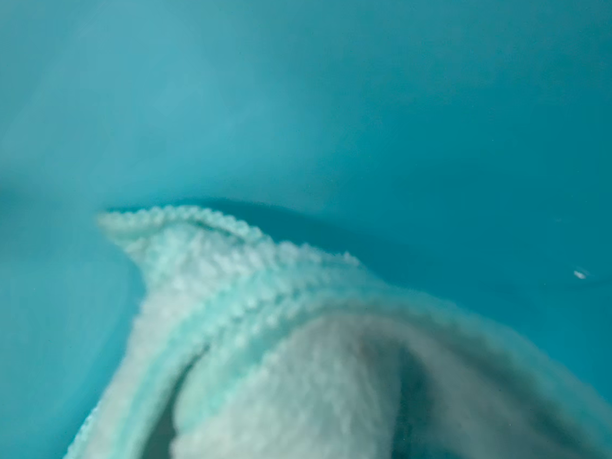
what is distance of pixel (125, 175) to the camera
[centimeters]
6.2
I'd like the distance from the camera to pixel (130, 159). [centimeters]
6.0
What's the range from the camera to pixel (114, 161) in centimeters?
5.9
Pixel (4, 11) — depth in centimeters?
4.5
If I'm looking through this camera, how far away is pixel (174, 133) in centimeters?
6.0
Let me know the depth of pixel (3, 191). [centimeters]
5.9
